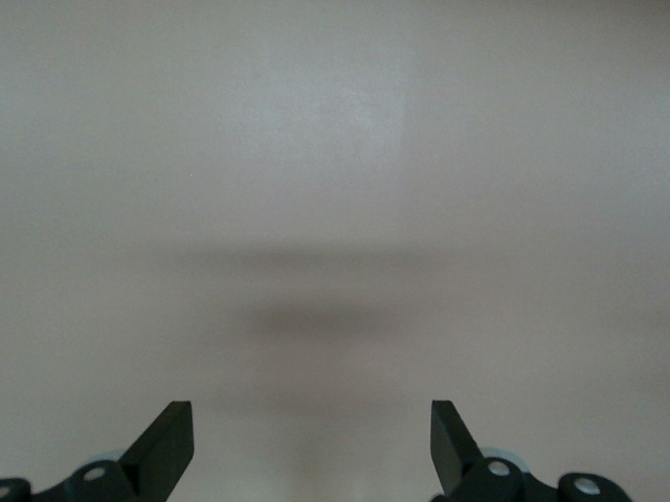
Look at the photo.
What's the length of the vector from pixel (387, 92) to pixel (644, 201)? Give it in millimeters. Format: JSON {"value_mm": 387}
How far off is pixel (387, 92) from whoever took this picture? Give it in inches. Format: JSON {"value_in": 20.3}
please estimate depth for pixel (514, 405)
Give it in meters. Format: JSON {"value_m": 0.614}
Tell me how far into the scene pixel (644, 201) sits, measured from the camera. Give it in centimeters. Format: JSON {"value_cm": 55.7}
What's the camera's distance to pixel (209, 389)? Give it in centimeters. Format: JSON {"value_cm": 58.7}
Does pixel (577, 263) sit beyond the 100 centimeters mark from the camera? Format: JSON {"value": false}
